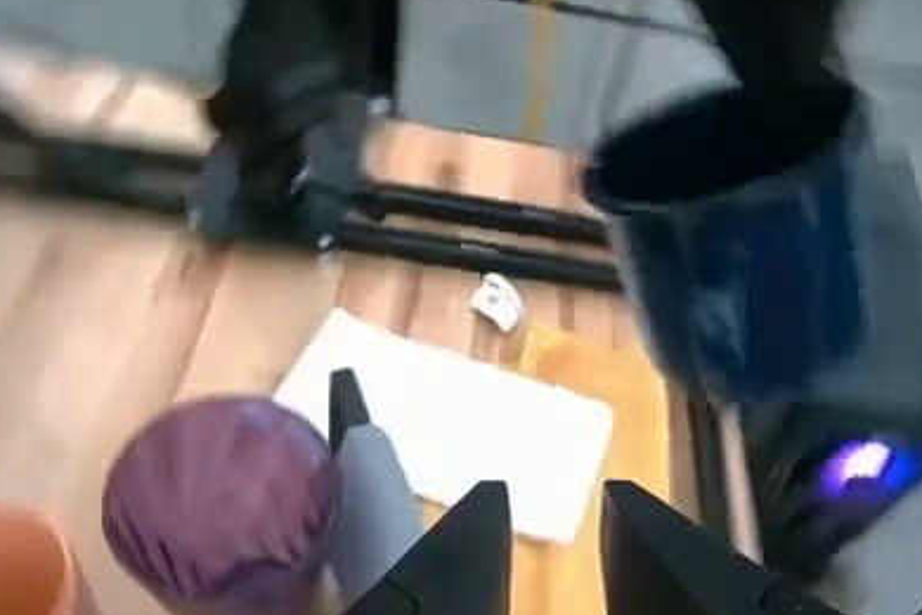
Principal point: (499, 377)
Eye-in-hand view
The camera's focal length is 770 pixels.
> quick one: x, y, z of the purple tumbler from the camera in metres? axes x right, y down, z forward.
(-0.107, 0.044, 0.307)
